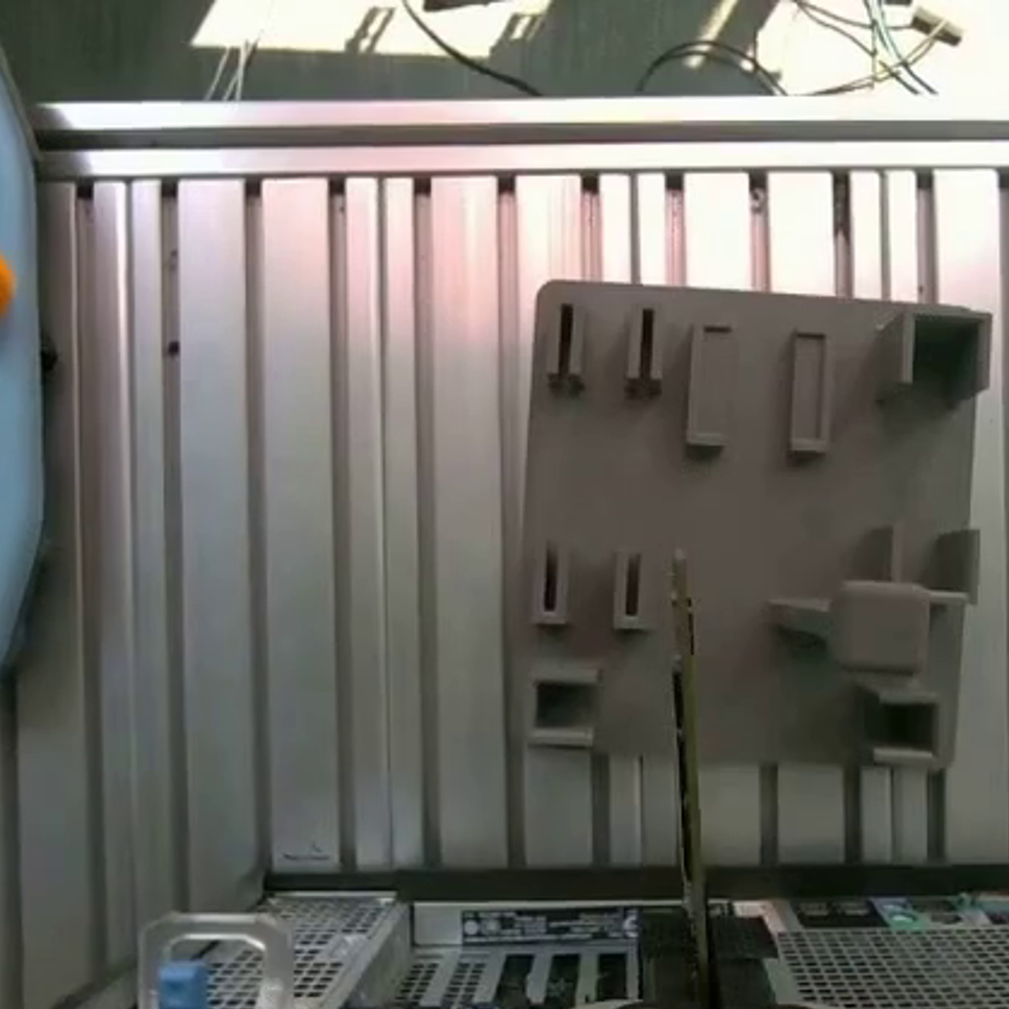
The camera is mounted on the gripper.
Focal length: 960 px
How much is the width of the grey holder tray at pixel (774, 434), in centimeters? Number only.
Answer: 20.0
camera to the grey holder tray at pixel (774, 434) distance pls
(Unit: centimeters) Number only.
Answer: 44.0
